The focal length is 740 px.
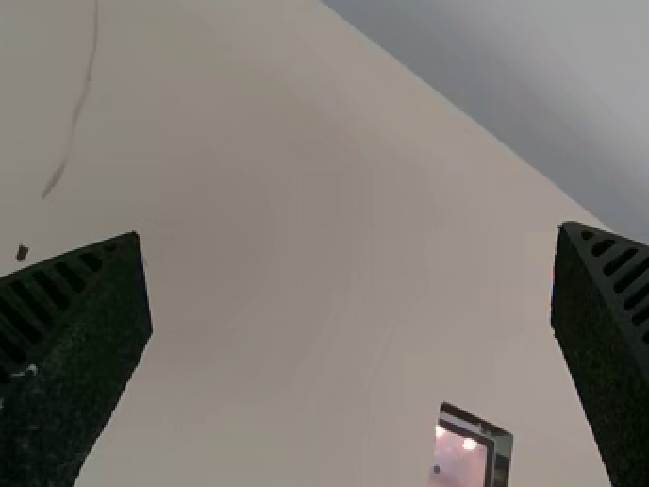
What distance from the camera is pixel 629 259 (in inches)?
4.43

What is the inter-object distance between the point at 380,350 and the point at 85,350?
295 millimetres

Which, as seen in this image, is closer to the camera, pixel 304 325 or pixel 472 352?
pixel 304 325

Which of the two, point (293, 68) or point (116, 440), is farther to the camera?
point (293, 68)

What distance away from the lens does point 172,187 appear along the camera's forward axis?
0.35 meters

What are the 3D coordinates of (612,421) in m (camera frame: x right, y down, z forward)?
(0.042, 0.026, 0.103)

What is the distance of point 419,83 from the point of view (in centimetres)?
47.5

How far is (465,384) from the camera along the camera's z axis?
1.402ft

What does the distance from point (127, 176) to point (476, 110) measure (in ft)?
0.93

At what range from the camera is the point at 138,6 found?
36.9 cm

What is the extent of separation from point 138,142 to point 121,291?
0.23 m

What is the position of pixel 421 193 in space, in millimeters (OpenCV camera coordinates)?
(60, -31, 449)

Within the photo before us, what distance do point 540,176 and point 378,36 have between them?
15.4cm

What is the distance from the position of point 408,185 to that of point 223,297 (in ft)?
0.48

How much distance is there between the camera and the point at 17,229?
31.0cm

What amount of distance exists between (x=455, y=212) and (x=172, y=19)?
20.1cm

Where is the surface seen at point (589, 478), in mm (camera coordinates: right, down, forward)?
(175, 155, 467)

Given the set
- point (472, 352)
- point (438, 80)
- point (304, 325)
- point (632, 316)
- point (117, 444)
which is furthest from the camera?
point (438, 80)

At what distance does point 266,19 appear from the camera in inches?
16.25

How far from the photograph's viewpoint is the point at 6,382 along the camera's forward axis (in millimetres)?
96

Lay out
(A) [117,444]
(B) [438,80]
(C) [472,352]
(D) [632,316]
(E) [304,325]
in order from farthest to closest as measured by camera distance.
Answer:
(B) [438,80] → (C) [472,352] → (E) [304,325] → (A) [117,444] → (D) [632,316]

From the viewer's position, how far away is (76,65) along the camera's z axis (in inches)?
13.49

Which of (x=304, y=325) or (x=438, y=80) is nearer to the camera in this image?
(x=304, y=325)
